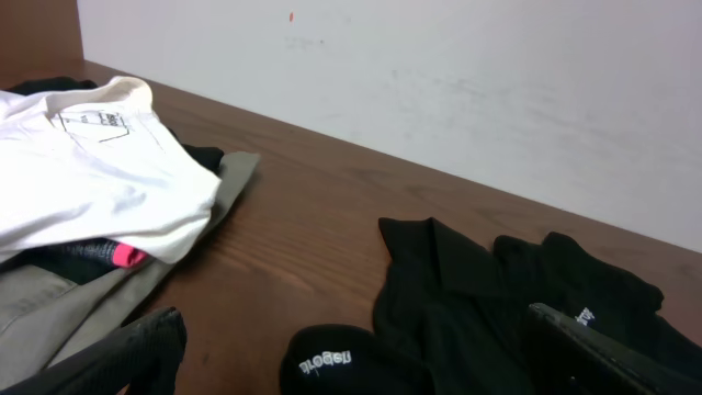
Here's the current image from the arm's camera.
<question>How far do I shift left or right to line up with the black fabric located at x=459, y=292?</question>
<answer>Maybe 0.105 m right.</answer>
<question>How far ahead along the tool axis is the black fabric located at x=459, y=292 from the TCP?</question>
<answer>About 0.207 m along the axis.</answer>
